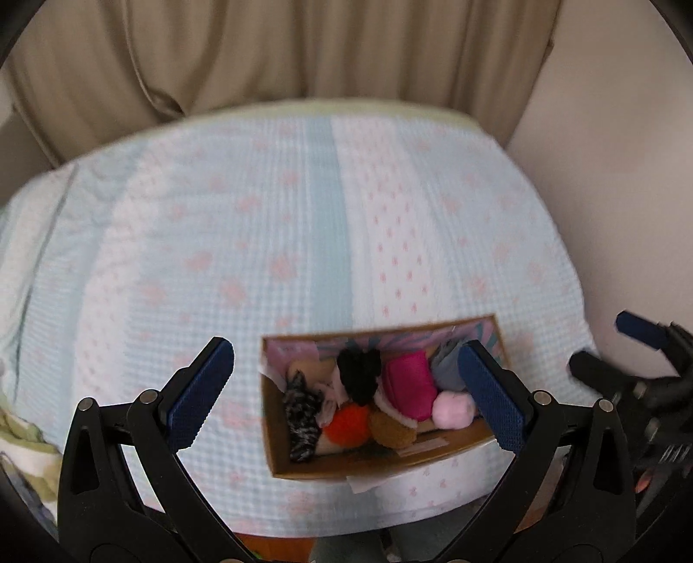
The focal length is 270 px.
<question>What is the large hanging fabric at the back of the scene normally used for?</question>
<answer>Covering a window</answer>
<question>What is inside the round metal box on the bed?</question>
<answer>The box on the bed is rectangular and looks like cardboard, and it holds soft, colourful items.</answer>
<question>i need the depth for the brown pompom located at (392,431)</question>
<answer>276 mm</answer>
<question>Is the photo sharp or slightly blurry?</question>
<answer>Slightly blurry</answer>
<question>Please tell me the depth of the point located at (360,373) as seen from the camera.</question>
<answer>311 mm</answer>
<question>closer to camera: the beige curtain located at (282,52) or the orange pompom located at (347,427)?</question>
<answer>The orange pompom</answer>
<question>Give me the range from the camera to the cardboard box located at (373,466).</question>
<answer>236 mm</answer>
